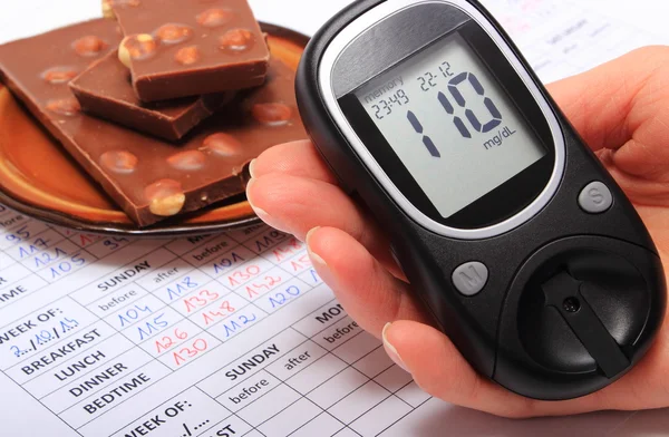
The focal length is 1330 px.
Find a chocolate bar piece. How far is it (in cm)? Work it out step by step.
Pixel: (132, 112)
Edges: (70, 83), (205, 118)
Size in pixels = √((205 − 70)² + (118 − 83)²) = 139 px
True size ≈ 3.9 cm
Depth = focal length × true size ÷ size in pixels = 1330 × 3.9 ÷ 139 = 37.3 cm
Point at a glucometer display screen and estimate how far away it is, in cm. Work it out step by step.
Pixel: (451, 124)
Edges: (395, 66), (506, 180)
Size in pixels = √((506 − 395)² + (180 − 66)²) = 159 px
True size ≈ 3.7 cm
Depth = focal length × true size ÷ size in pixels = 1330 × 3.7 ÷ 159 = 30.9 cm
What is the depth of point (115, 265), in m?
0.35
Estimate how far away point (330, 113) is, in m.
0.30
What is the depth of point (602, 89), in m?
0.33
